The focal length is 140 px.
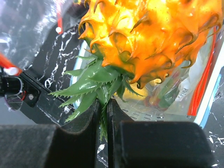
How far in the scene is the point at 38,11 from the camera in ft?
1.59

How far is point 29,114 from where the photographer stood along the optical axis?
0.49 meters

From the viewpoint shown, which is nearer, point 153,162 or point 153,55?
point 153,162

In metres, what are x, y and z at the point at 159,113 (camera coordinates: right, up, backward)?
(0.092, -0.055, -0.271)

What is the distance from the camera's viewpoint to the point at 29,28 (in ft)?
1.64

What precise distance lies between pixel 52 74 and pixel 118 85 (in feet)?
1.25

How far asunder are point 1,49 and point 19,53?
0.10 m

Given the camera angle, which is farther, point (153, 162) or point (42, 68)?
point (42, 68)

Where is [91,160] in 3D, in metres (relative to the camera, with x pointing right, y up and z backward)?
(-0.012, -0.042, -0.076)

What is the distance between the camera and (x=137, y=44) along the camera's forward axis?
4.07 inches

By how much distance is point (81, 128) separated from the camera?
7.0 cm

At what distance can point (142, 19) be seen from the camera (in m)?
0.10

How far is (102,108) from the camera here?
132 millimetres

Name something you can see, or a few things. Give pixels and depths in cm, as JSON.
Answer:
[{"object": "pineapple", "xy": [146, 38], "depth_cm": 10.2}]

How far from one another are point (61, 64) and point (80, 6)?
185 millimetres

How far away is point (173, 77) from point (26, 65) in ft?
1.62

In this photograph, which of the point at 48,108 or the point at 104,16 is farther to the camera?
the point at 48,108

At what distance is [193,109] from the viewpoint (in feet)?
0.51
